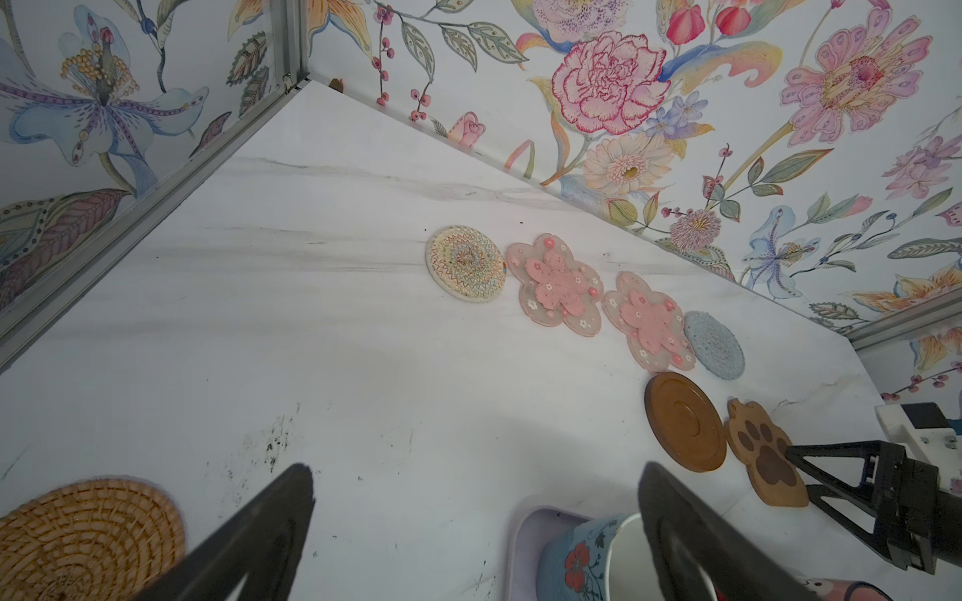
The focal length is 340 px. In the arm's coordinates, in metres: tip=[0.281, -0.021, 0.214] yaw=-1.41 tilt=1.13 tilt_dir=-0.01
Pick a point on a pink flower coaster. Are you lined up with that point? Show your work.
Pink flower coaster: pixel (562, 289)
Going straight down, the gripper lands at: (376, 531)
Offset right in the picture ≈ 0.202 m
Offset up in the picture ≈ 0.258 m
Picture right, in the arm's axes = (cos(yaw), sin(yaw)) = (cos(-1.41), sin(-1.41)) = (0.160, -0.987)
Picture up, in the arm's axes = (-sin(yaw), cos(yaw)) = (0.987, 0.160)
Move = offset right × picture right + offset up × picture up = 0.202 × (0.160, -0.987) + 0.258 × (0.987, 0.160) = (0.287, -0.158) m
New position = tip + move = (0.281, -0.021) + (0.287, -0.158) = (0.568, -0.179) m
Length of the move = √(0.287² + (-0.158)²) = 0.328 m
Lined up (within 0.02 m)? 0.328 ≥ 0.02, so no
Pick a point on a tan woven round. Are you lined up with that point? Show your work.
Tan woven round: pixel (91, 539)
Going straight down, the gripper lands at: (376, 531)
Offset right in the picture ≈ -0.161 m
Offset up in the picture ≈ -0.005 m
Picture right, in the arm's axes = (cos(yaw), sin(yaw)) = (cos(-1.41), sin(-1.41)) = (0.160, -0.987)
Picture up, in the arm's axes = (-sin(yaw), cos(yaw)) = (0.987, 0.160)
Move = offset right × picture right + offset up × picture up = -0.161 × (0.160, -0.987) + (-0.005) × (0.987, 0.160) = (-0.031, 0.158) m
New position = tip + move = (0.281, -0.021) + (-0.031, 0.158) = (0.250, 0.137) m
Length of the move = √((-0.031)² + 0.158²) = 0.161 m
Lined up (within 0.02 m)? 0.161 ≥ 0.02, so no
